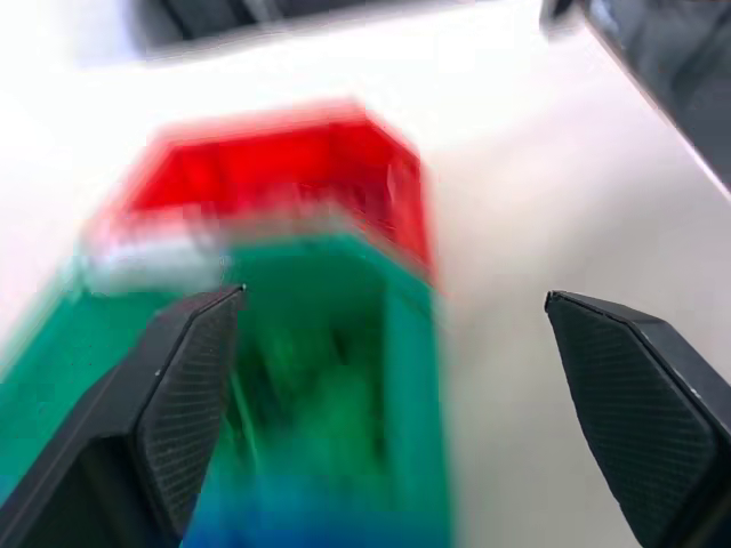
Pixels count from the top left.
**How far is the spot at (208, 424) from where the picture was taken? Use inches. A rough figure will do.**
Approx. 3 in.

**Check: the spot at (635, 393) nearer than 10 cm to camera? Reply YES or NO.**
YES.

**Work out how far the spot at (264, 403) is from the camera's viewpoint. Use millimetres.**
Approx. 214 mm.

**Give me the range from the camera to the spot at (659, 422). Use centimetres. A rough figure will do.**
Approx. 7 cm.

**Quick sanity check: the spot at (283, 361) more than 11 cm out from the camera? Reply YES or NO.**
YES.

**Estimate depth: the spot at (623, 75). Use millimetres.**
Approx. 413 mm.

